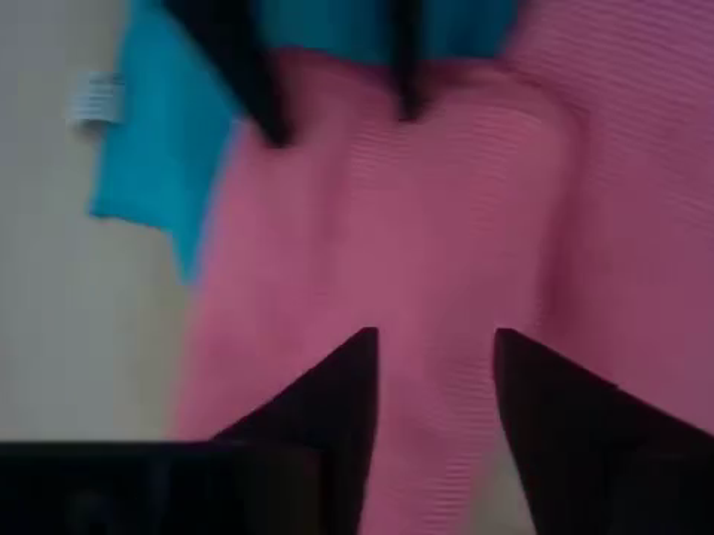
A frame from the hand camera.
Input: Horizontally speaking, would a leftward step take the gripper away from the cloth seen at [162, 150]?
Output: No
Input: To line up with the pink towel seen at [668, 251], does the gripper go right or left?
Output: Right
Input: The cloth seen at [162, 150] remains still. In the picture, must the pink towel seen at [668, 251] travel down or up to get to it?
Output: Up
